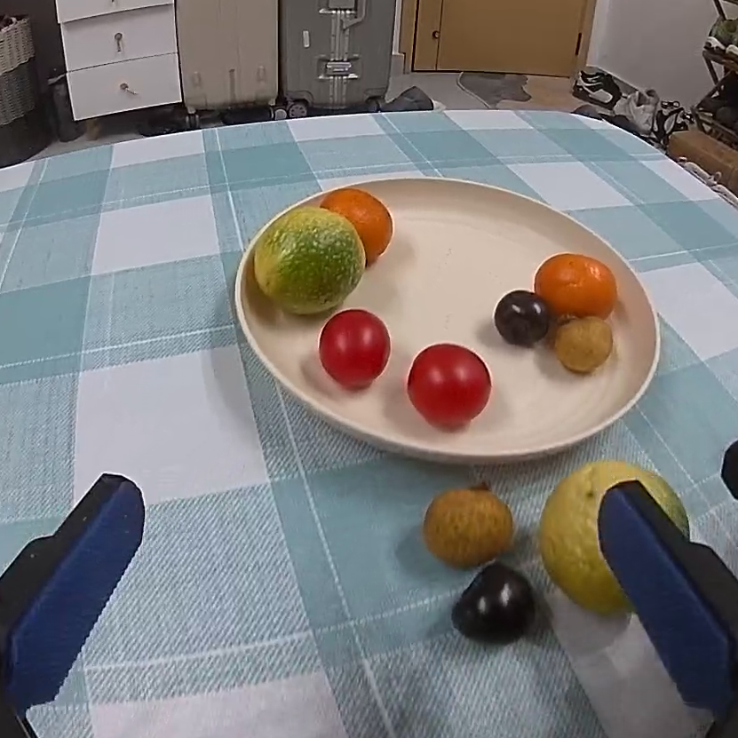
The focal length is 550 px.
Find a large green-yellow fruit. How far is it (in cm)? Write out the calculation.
Pixel: (307, 260)
Opposite edges: (270, 299), (348, 221)
Size in the image = sqrt((348 - 270)^2 + (299 - 221)^2) = 110 px
Actual size ≈ 5.8 cm
Depth = focal length * actual size / size in the image = 550 * 5.8 / 110 = 29.0 cm
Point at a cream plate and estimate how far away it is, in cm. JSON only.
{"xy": [471, 244], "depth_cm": 36.5}
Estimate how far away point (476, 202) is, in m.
0.39
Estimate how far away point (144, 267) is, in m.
0.34
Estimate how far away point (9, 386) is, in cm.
25.8
